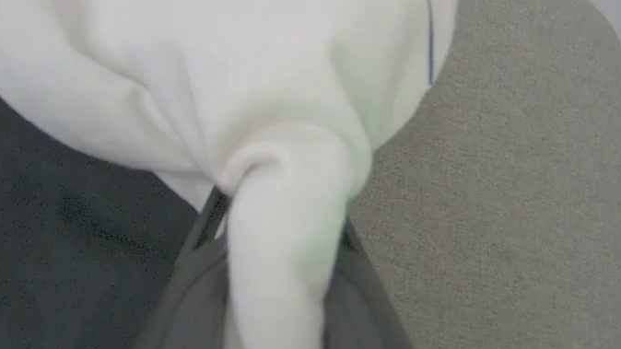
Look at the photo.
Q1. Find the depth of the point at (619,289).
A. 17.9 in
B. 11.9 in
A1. B.

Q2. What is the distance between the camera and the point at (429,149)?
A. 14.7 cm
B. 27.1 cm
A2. B.

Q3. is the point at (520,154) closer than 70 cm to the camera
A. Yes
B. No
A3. A.

